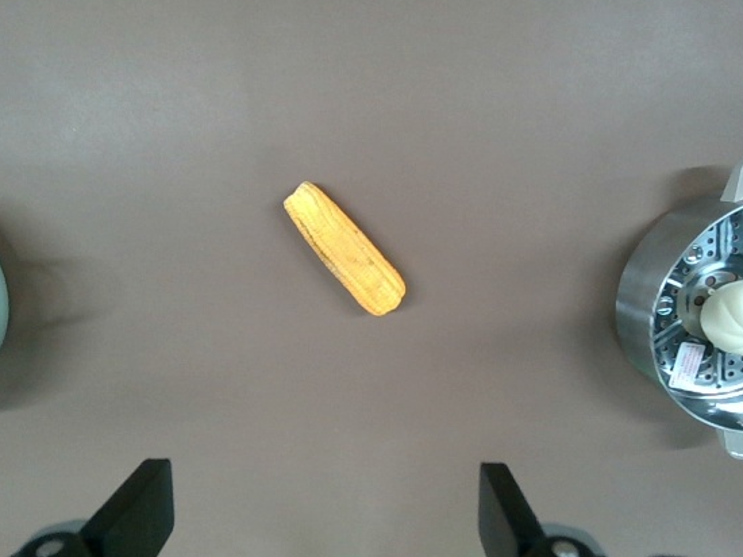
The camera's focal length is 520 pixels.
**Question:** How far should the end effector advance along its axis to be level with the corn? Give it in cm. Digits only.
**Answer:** 35.6

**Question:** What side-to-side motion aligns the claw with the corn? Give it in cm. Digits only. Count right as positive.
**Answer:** -2.3

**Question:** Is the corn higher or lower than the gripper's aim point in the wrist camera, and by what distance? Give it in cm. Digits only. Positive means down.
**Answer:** -7.3

